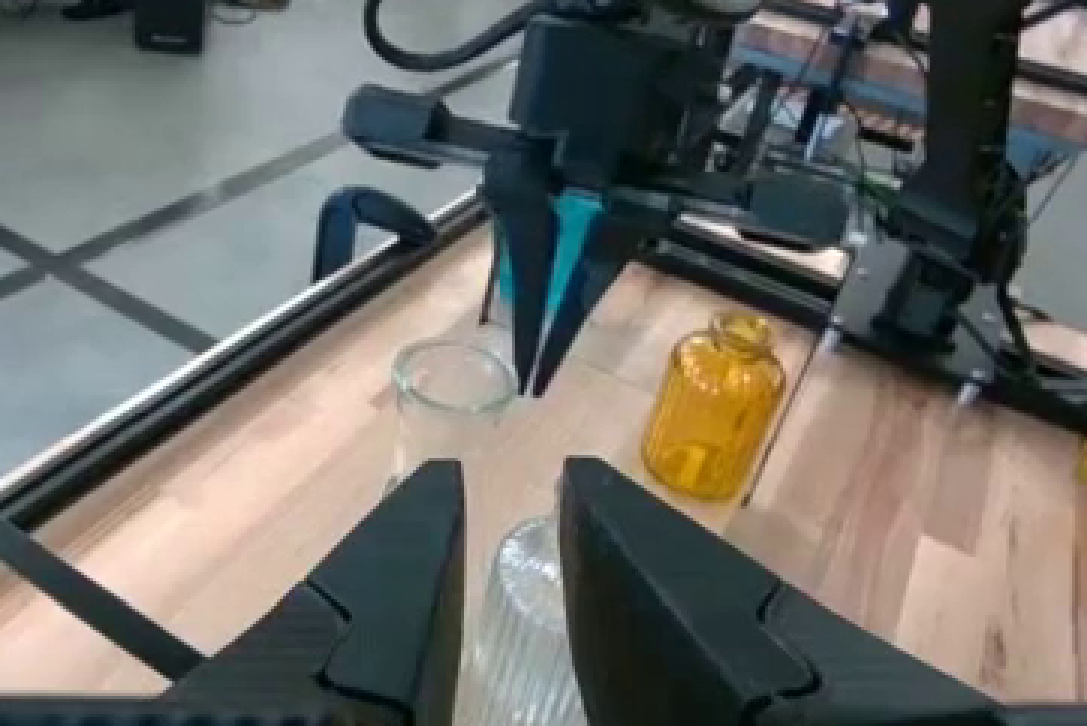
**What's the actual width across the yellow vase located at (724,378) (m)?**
Around 0.059 m across.

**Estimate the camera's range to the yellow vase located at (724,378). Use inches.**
Its depth is about 19.9 in.

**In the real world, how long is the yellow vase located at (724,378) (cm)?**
I'd guess 10.0 cm.

